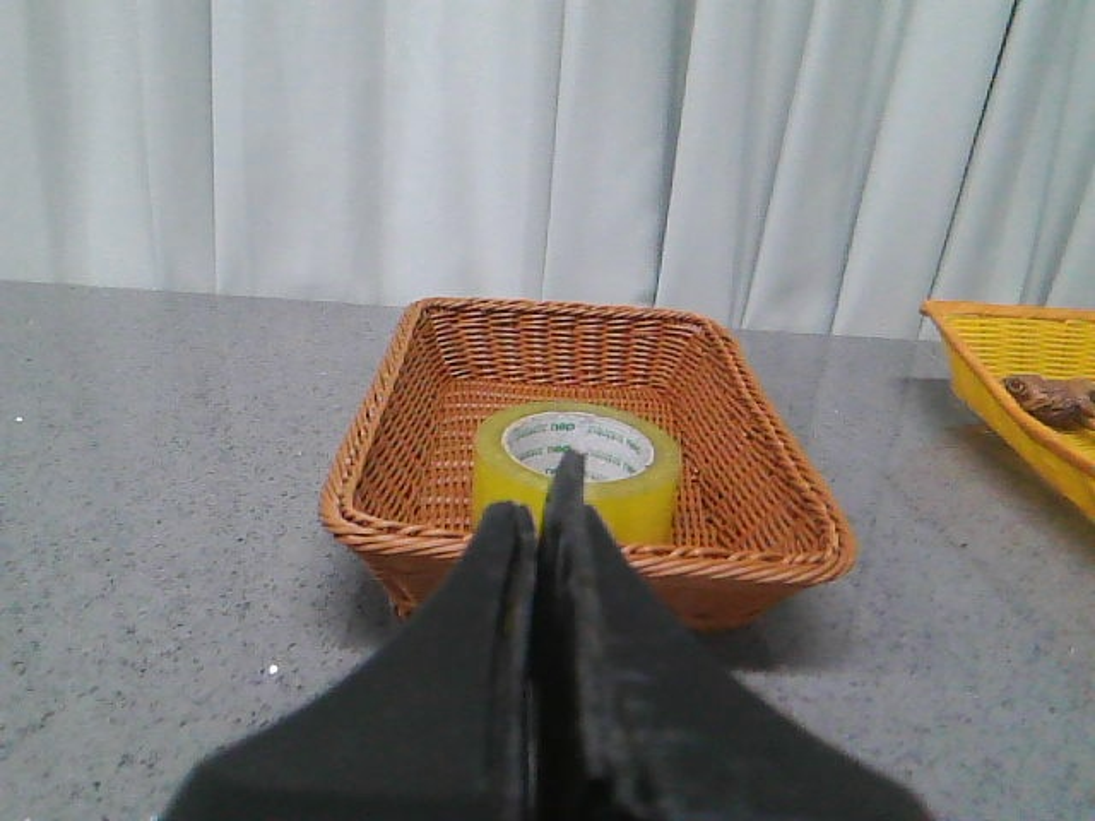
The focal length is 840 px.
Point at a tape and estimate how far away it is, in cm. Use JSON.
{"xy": [633, 460], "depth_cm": 46.4}
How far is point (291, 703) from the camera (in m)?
0.350
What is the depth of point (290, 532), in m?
0.461
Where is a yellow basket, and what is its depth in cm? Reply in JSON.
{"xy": [994, 341], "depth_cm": 71.2}
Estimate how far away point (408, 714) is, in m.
0.062
